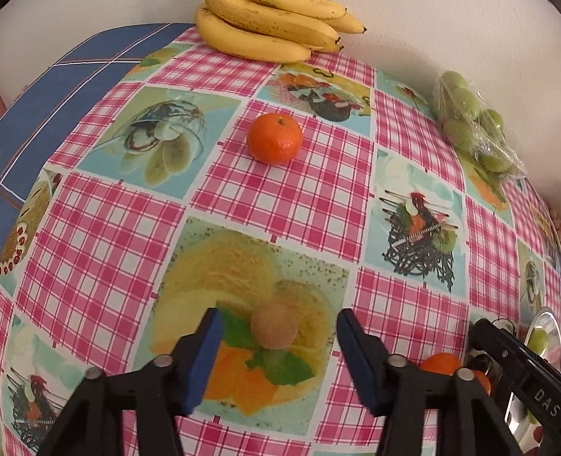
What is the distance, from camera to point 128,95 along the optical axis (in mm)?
197

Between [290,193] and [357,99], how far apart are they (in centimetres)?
16.3

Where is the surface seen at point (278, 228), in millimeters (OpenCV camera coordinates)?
(-1, 1, 163)

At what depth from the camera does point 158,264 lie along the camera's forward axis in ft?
0.46

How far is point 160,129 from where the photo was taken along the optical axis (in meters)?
0.18

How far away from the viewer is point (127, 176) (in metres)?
0.16

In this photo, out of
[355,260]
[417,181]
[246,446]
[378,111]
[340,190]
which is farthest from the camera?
[378,111]

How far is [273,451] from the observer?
0.335 feet

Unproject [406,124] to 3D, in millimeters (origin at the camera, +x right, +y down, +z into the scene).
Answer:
(148, -125, 247)

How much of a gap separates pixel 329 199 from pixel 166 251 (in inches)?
4.67

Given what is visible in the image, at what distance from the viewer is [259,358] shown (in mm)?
128

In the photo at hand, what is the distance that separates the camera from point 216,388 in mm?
115

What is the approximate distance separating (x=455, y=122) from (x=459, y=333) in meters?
0.24

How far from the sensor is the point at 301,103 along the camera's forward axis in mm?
219

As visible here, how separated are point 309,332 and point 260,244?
6.3cm

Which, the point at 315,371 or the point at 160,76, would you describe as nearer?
the point at 315,371

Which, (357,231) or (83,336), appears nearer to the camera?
(83,336)

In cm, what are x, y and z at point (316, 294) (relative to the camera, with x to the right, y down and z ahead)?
(2.3, 4.1, 14.9)

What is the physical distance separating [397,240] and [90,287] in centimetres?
22.5

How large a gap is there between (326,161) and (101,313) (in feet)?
0.65

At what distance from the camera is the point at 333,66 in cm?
27.7

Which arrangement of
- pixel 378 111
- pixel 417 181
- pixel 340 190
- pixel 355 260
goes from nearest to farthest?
1. pixel 355 260
2. pixel 340 190
3. pixel 417 181
4. pixel 378 111
